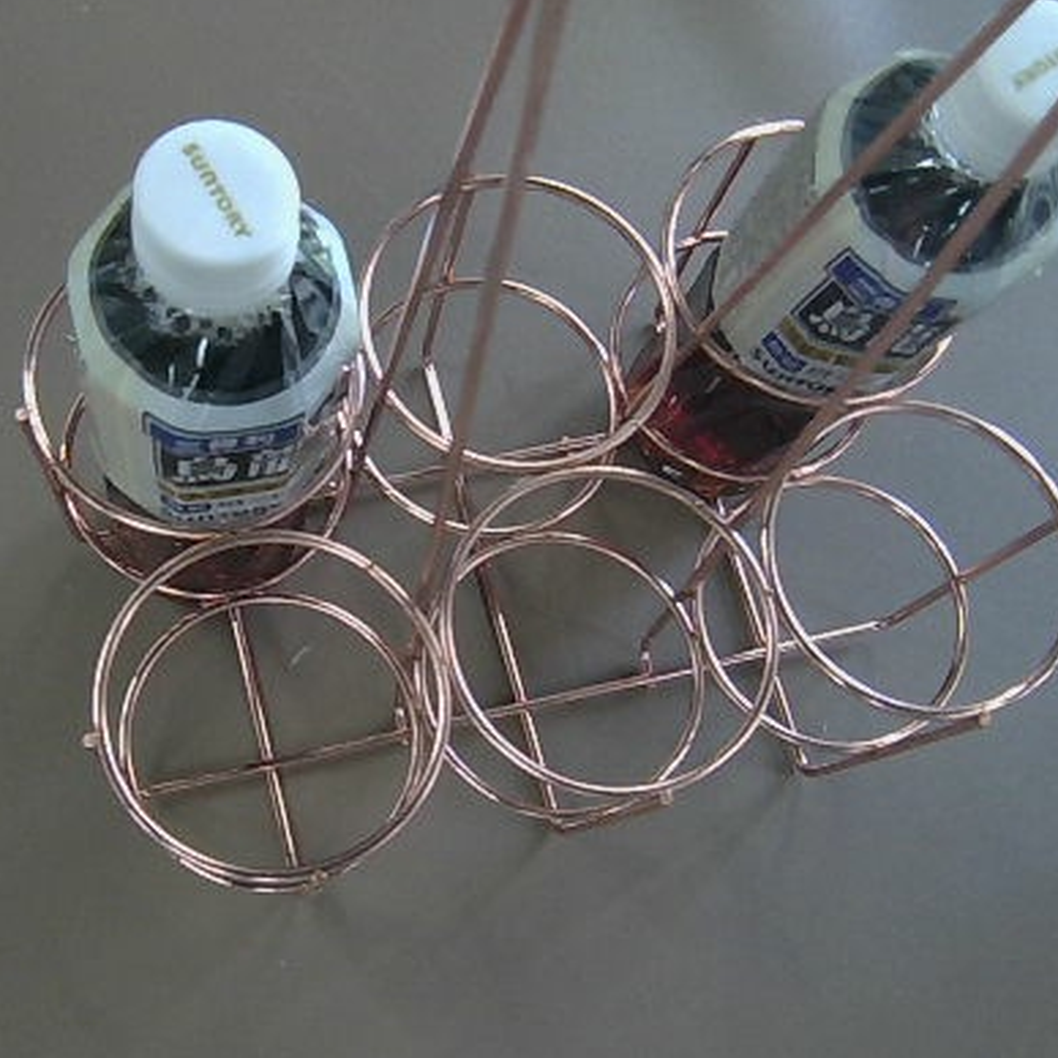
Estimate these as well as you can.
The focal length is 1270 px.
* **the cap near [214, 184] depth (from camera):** 0.225 m
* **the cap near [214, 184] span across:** 0.029 m
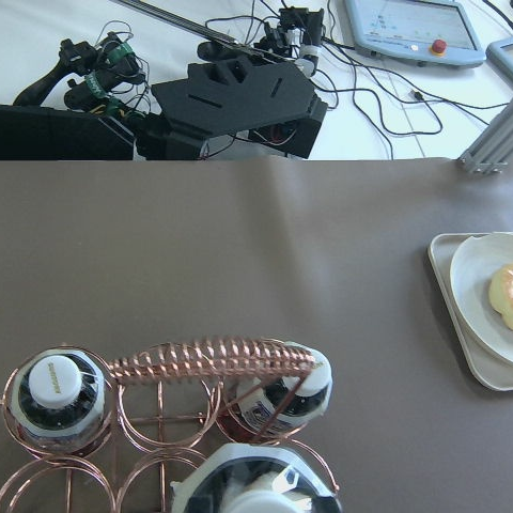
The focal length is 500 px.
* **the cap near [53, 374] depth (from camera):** 0.301 m
